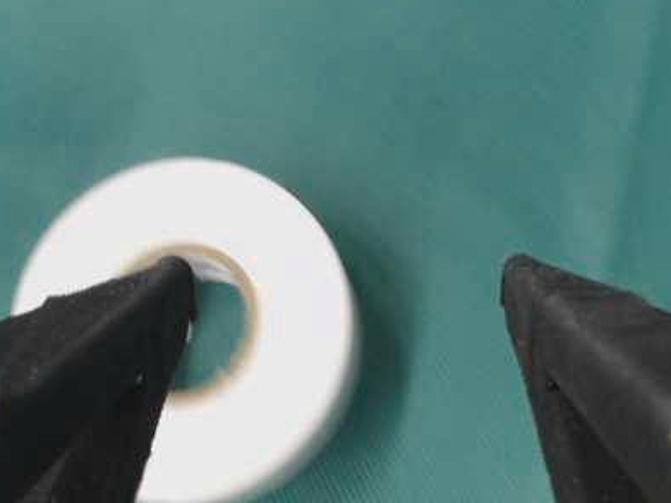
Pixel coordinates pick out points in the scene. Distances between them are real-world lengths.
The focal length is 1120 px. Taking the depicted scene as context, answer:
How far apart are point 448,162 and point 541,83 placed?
0.095ft

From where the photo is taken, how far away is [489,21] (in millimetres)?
266

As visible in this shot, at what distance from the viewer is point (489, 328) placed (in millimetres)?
244

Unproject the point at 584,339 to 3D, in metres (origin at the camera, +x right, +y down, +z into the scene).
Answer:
(0.026, 0.009, 0.114)

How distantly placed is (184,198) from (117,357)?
116 mm

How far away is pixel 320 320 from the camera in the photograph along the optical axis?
0.23 metres

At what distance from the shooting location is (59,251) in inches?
9.51

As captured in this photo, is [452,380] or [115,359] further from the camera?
[452,380]

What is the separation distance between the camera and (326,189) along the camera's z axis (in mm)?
260

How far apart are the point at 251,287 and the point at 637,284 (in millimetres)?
84

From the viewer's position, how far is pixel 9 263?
267 millimetres

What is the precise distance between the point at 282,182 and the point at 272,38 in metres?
0.04

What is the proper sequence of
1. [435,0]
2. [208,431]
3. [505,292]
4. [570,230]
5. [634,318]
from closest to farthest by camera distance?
1. [634,318]
2. [505,292]
3. [208,431]
4. [570,230]
5. [435,0]

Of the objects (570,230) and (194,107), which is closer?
(570,230)

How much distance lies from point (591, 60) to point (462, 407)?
0.09 meters

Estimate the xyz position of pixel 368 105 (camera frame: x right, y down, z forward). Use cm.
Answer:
(0.8, -3.5, 26.5)

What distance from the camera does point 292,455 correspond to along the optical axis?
0.740 feet

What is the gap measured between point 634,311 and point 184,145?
167 mm

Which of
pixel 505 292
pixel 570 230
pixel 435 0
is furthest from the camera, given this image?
pixel 435 0

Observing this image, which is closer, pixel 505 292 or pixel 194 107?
pixel 505 292

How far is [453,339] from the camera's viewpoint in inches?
9.61

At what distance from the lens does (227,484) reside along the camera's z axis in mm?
223

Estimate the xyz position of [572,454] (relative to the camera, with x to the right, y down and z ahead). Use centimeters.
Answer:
(2.7, 2.3, 12.7)
